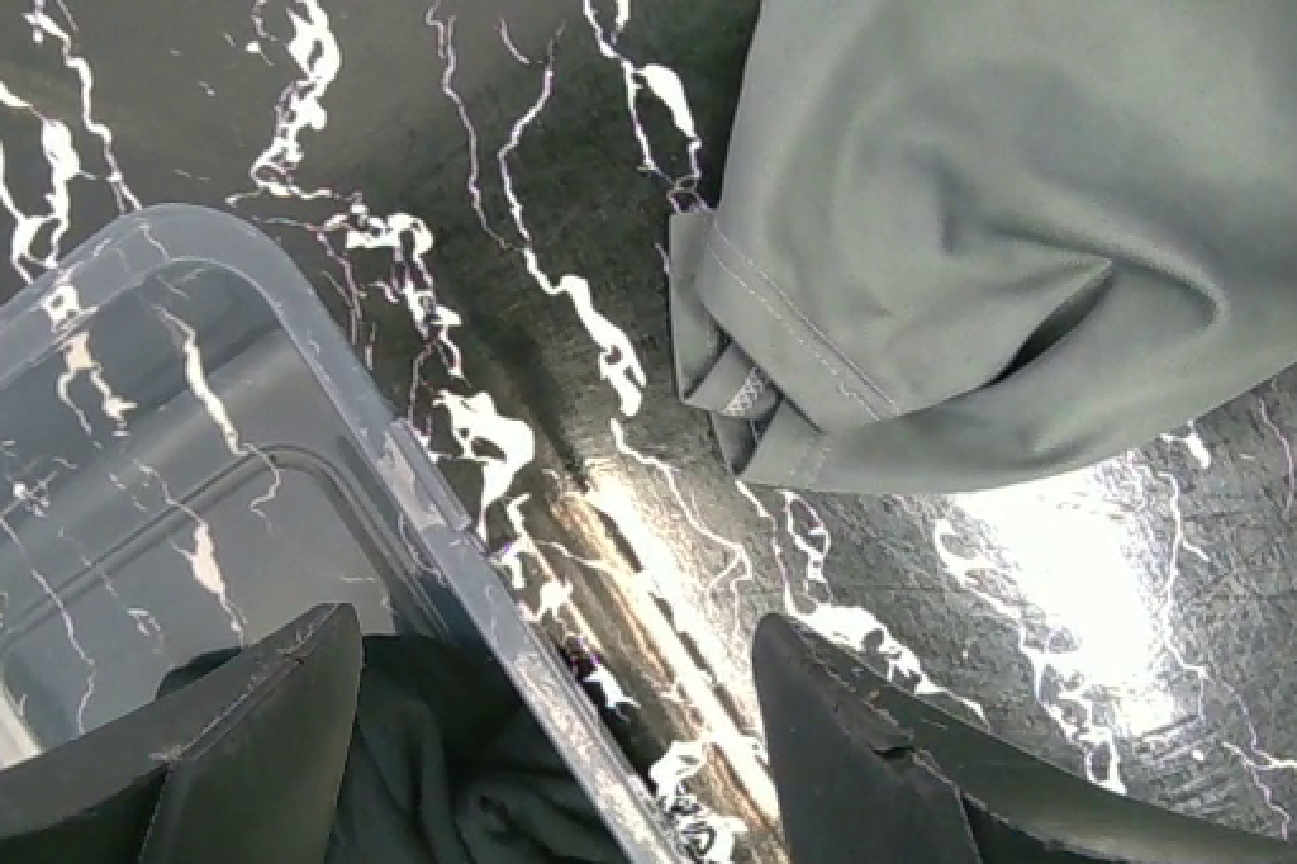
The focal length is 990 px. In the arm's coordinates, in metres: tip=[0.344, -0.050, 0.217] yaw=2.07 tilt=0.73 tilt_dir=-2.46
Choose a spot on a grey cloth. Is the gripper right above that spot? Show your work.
Grey cloth: pixel (1047, 203)
Where the gripper would land: (652, 482)
Gap right in the image ≈ 0.116 m
Gap up in the image ≈ 0.089 m
Image right, in the arm's axes = (cos(yaw), sin(yaw)) = (cos(2.07), sin(2.07)) = (-0.479, 0.878)
Image up, in the arm's axes = (-sin(yaw), cos(yaw)) = (-0.878, -0.479)
Move = gap right × image right + gap up × image up = 0.116 × (-0.479, 0.878) + 0.089 × (-0.878, -0.479) = (-0.134, 0.059) m
Goal = tip + move = (0.344, -0.050) + (-0.134, 0.059) = (0.210, 0.009) m
Distance to move = √((-0.134)² + 0.059²) = 0.146 m
Lined up (within 0.02 m)? 0.146 ≥ 0.02, so no
